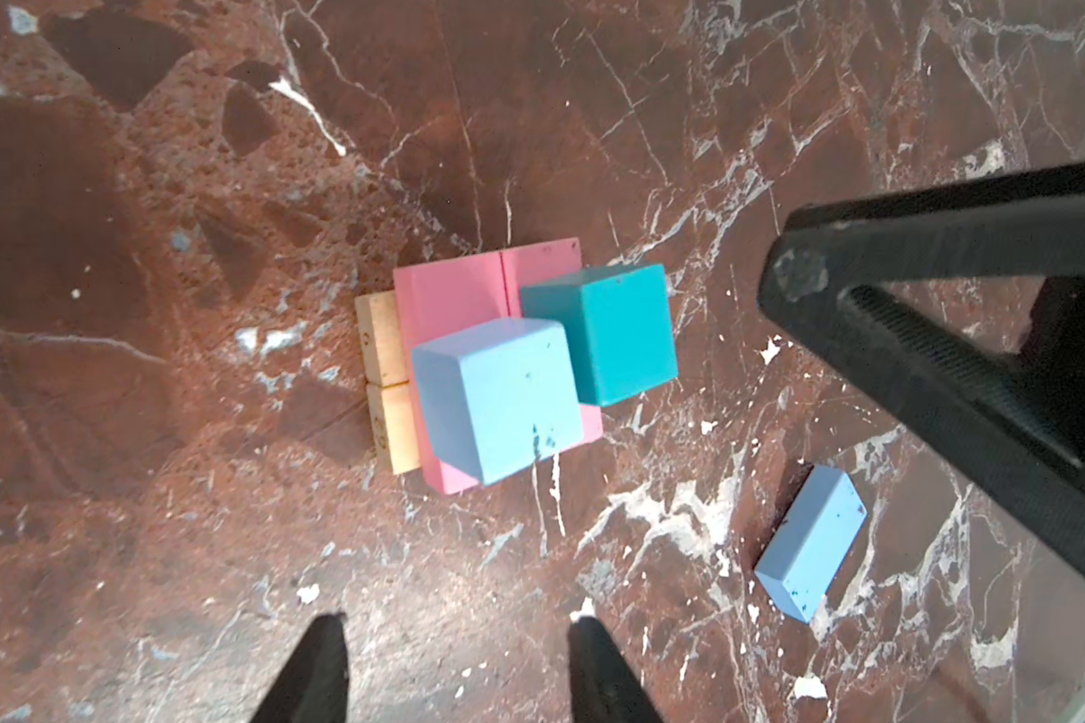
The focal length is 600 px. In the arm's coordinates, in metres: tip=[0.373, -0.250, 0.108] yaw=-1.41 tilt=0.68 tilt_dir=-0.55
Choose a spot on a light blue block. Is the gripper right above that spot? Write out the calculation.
Light blue block: pixel (495, 399)
Where the gripper would land: (308, 503)
Error right in the image ≈ 0.028 m
Error up in the image ≈ 0.033 m
Image right, in the arm's axes = (cos(yaw), sin(yaw)) = (cos(-1.41), sin(-1.41)) = (0.160, -0.987)
Image up, in the arm's axes = (-sin(yaw), cos(yaw)) = (0.987, 0.160)
Move = error right × image right + error up × image up = 0.028 × (0.160, -0.987) + 0.033 × (0.987, 0.160) = (0.037, -0.022) m
Target = tip + move = (0.373, -0.250) + (0.037, -0.022) = (0.410, -0.272) m
Length of the move = √(0.037² + (-0.022)²) = 0.043 m
Lined up (within 0.02 m)? 0.043 ≥ 0.02, so no
